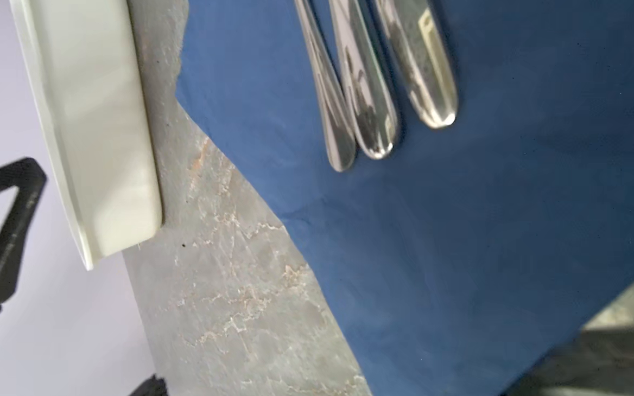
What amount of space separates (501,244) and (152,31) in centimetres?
25.2

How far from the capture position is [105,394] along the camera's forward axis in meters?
0.60

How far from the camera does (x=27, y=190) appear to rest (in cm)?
19.5

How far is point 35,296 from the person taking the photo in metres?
0.57

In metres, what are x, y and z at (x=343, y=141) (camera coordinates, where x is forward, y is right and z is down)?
(0.119, 0.009, -0.017)

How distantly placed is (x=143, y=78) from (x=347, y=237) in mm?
239

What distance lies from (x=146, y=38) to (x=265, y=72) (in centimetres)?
16.5

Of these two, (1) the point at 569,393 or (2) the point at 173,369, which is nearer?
(1) the point at 569,393

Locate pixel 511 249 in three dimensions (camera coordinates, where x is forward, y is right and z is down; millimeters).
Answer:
(85, 45, 11)

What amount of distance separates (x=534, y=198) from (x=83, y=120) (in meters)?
0.29

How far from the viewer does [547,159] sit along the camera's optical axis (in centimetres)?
7.4

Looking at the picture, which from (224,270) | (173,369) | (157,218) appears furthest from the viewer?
(173,369)

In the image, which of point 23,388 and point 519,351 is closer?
point 519,351

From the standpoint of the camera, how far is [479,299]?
0.310 feet

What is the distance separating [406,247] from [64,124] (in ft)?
0.83

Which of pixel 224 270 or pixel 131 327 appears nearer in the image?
pixel 224 270

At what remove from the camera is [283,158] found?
0.491 feet

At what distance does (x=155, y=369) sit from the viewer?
1.925 ft

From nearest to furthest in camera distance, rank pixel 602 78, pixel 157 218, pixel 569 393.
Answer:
pixel 602 78, pixel 569 393, pixel 157 218

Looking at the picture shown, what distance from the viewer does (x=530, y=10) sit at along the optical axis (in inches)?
2.76

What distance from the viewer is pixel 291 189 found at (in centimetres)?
15.1

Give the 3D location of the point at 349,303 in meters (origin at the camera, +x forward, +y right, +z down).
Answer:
(0.137, 0.012, 0.036)

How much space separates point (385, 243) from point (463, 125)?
4.4cm
